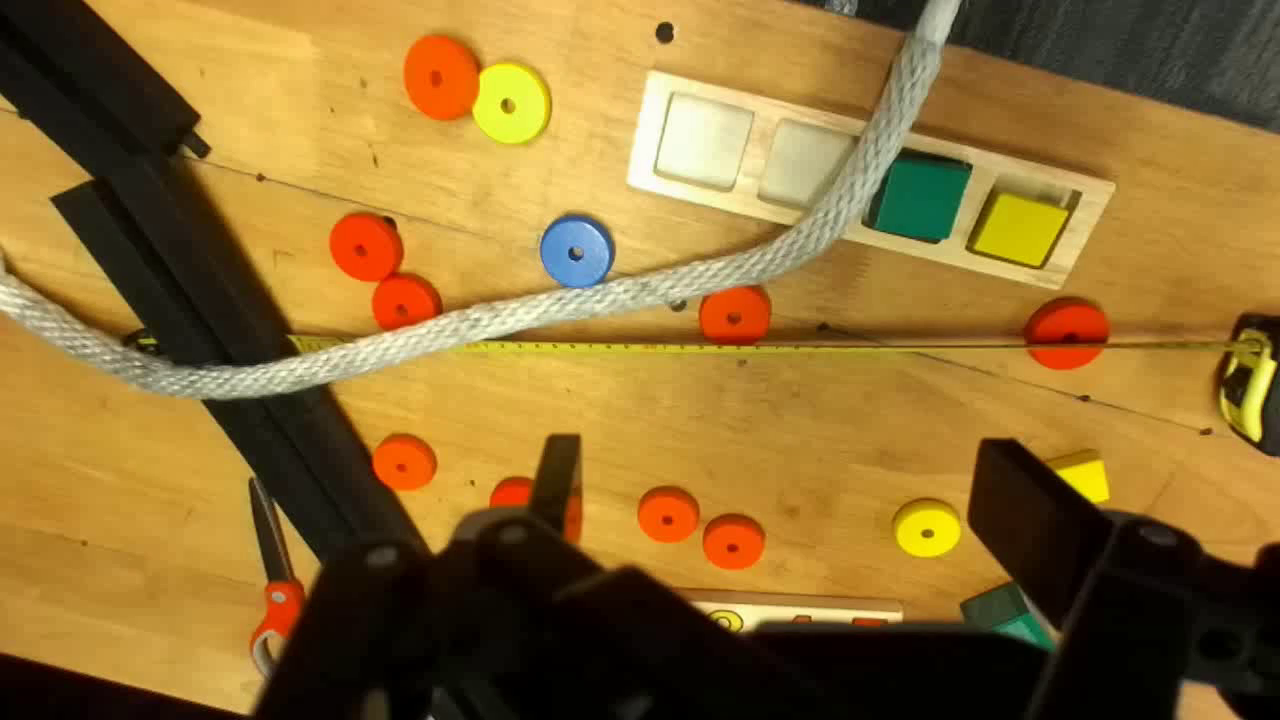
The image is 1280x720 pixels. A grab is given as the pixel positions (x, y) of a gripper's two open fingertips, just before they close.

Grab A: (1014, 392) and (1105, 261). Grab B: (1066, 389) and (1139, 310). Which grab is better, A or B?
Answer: A

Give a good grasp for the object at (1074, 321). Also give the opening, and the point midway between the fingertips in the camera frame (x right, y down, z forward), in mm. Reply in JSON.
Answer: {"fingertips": [[1005, 370], [1116, 290]], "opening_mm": 62, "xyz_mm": [209, -16, 370]}

